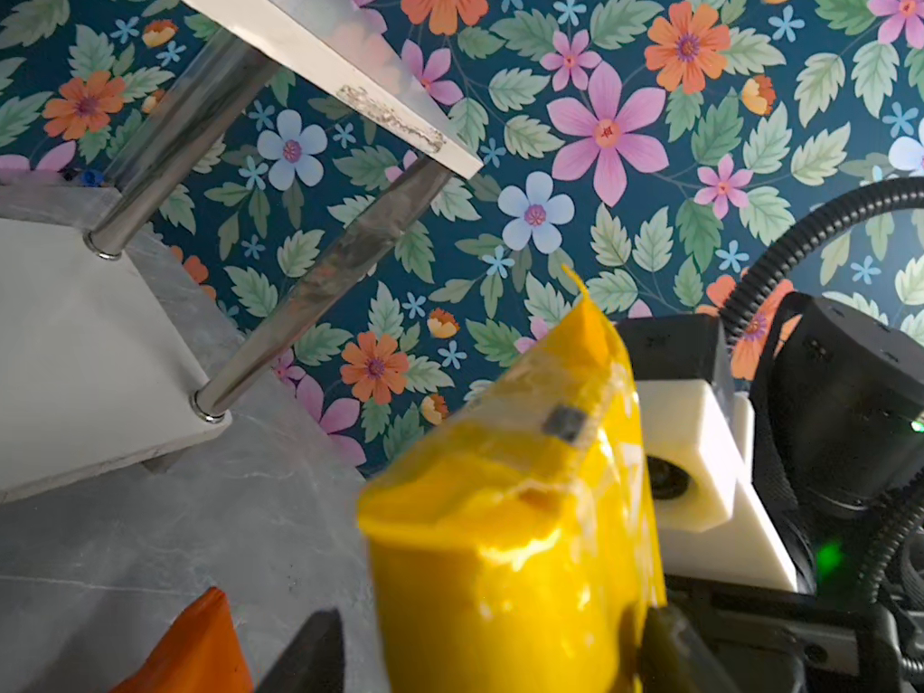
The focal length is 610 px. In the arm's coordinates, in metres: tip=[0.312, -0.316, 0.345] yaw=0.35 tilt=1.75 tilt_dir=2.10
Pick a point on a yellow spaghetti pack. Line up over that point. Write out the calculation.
Yellow spaghetti pack: pixel (535, 517)
Spot straight below the gripper: below the picture
Gap right in the picture ≈ -0.022 m
Gap up in the picture ≈ -0.024 m (measured in the arm's xy plane; from this camera angle, the point appears above the landing spot)
Picture right, in the arm's axes = (cos(yaw), sin(yaw)) = (cos(0.35), sin(0.35)) = (0.939, 0.343)
Picture up, in the arm's axes = (-sin(yaw), cos(yaw)) = (-0.343, 0.939)
Move = gap right × picture right + gap up × picture up = -0.022 × (0.939, 0.343) + (-0.024) × (-0.343, 0.939) = (-0.012, -0.030) m
Goal = tip + move = (0.312, -0.316) + (-0.012, -0.030) = (0.300, -0.346) m
Length of the move = √((-0.012)² + (-0.030)²) = 0.032 m
Lined up before the move (within 0.02 m)? 0.032 ≥ 0.02, so no
